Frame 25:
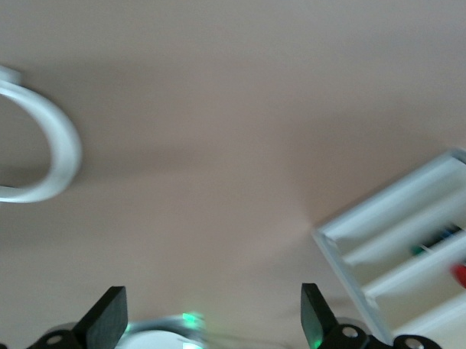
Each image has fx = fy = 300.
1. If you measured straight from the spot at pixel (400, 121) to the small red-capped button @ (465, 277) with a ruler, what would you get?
about 0.244 m
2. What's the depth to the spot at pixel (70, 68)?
about 0.363 m
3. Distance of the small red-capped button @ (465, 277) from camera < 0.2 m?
no
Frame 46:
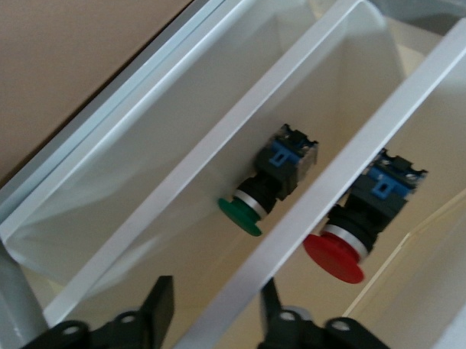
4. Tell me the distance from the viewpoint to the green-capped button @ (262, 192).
about 0.199 m
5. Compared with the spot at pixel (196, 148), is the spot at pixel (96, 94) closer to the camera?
no
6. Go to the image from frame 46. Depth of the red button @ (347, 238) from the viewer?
about 0.174 m
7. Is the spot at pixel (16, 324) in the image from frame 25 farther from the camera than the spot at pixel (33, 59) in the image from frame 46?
yes
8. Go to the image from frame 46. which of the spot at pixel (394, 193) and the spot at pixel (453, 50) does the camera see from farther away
the spot at pixel (394, 193)
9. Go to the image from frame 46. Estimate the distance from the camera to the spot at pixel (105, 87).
about 0.199 m
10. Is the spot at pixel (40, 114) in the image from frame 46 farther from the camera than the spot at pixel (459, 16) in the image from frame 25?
no
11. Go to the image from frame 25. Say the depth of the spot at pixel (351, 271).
about 0.457 m
